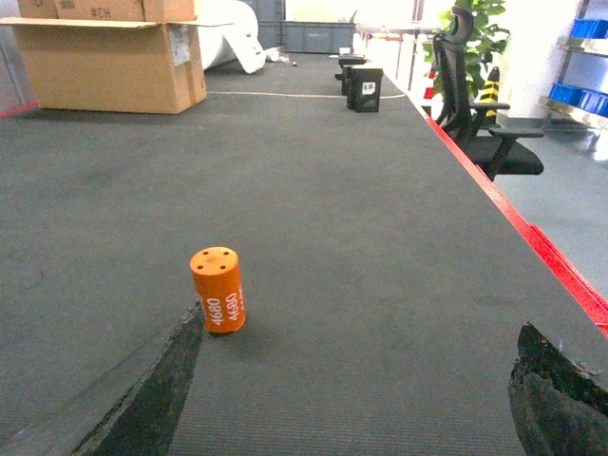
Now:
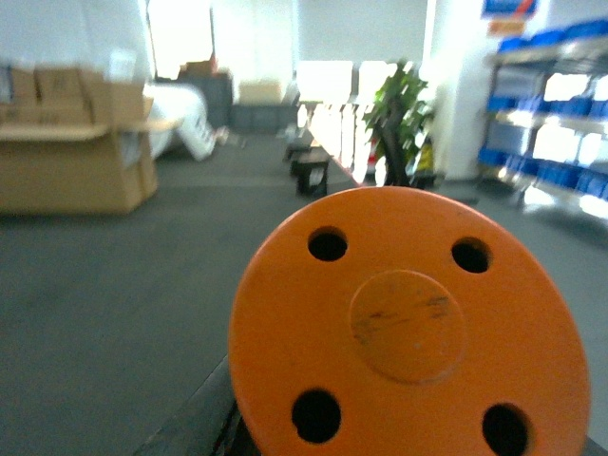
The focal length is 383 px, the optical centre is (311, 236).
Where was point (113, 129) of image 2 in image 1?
[163, 21]
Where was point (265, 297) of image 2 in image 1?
moved
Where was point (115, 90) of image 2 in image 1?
out of view
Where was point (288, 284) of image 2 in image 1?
moved
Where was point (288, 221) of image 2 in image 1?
moved
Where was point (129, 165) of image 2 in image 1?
[180, 63]
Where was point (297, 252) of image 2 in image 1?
moved
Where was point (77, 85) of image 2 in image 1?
out of view
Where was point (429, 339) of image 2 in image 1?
out of view
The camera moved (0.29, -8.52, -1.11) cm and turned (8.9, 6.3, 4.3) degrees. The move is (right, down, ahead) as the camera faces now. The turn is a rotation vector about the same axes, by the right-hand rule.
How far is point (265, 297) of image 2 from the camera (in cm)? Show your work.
In image 1: it moved, so can't triangulate
Depth by eye ~ 7.1 cm
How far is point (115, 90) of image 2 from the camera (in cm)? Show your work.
In image 1: out of view, so can't triangulate
Depth by eye ~ 105.3 cm
